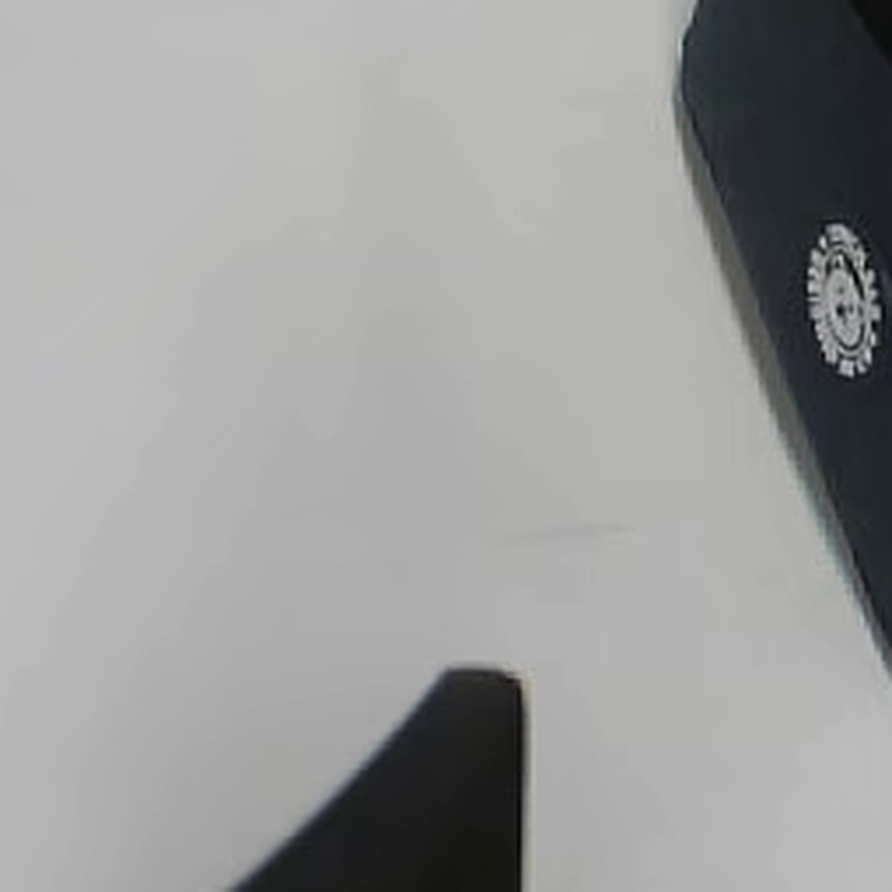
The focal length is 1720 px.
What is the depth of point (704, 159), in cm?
48.6
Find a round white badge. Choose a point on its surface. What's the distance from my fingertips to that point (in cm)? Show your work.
Where the fingertips would meet: at (736, 748), depth ≈ 12.0 cm
Round white badge: at (837, 281), depth ≈ 38.6 cm
Forward = object depth − fingertip depth = 38.6 − 12.0 = 26.6 cm
Right of the fingertips ≈ 2.8 cm
Down from the fingertips ≈ -3.5 cm
Total distance = √(forward² + right² + down²) = √(26.6² + 2.8² + (-3.5)²) = 27.0 cm
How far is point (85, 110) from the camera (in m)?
0.51
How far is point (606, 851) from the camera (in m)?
0.36
